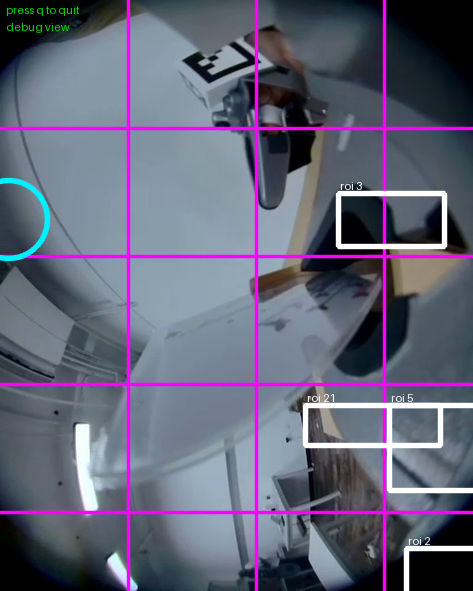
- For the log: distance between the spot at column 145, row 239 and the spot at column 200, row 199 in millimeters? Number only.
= 383
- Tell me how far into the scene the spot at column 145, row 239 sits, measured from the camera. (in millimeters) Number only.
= 668
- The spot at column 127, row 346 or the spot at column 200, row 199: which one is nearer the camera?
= spot at column 200, row 199
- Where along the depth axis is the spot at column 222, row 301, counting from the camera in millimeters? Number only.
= 1213
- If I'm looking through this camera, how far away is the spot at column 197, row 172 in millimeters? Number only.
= 457
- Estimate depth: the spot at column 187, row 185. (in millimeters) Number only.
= 495
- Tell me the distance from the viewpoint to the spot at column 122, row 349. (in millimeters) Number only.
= 1759
